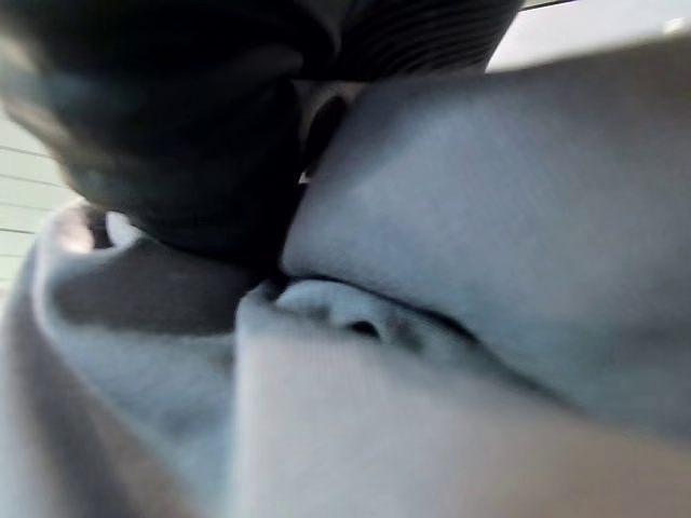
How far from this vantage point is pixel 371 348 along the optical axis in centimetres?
7.2

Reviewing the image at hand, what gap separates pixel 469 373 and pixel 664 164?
4.6 centimetres

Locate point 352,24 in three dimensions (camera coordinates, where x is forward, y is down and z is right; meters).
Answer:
(0.074, -0.055, 0.005)

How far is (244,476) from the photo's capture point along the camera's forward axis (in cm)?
6.6

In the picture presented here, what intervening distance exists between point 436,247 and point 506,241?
0.012 metres

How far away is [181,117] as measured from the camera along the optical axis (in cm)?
6.2

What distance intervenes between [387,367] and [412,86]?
57 millimetres

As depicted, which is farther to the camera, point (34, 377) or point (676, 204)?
point (34, 377)

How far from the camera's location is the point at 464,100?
6.5cm

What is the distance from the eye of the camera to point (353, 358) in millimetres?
71

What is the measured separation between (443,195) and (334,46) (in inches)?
1.52

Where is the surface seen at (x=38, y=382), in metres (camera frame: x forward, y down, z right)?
(0.077, 0.024, -0.065)

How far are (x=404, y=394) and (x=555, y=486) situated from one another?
2.6cm

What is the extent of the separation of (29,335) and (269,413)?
2.33 inches

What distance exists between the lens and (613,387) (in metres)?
0.059

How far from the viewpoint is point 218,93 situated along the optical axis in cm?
6.1

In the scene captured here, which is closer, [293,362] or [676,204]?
[676,204]

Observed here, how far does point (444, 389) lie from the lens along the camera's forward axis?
0.211 feet

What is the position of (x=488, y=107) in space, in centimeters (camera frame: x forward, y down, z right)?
(6.3, -3.1, 3.0)

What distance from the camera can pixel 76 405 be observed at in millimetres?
77
